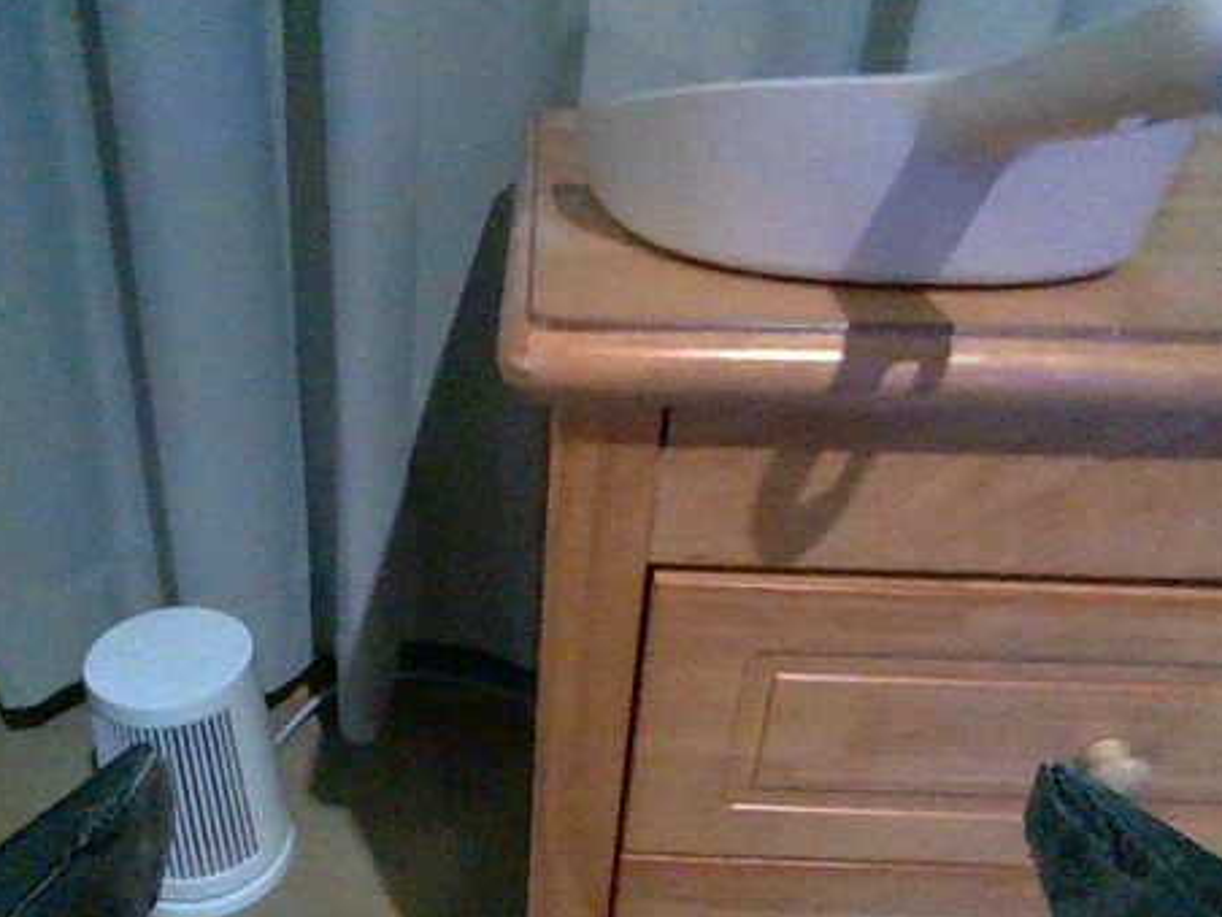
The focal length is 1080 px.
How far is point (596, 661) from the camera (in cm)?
40.3
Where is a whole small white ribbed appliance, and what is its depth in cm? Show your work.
Location: (193, 764)
Endpoints: (154, 610), (222, 916)
Size in the image = √((222 - 154)² + (916 - 610)²) = 313 px
Physical size ≈ 22.5 cm
Distance = focal length · physical size / size in the image = 1080 · 22.5 / 313 = 77.6 cm
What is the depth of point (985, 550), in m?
0.375
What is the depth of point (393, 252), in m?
0.697
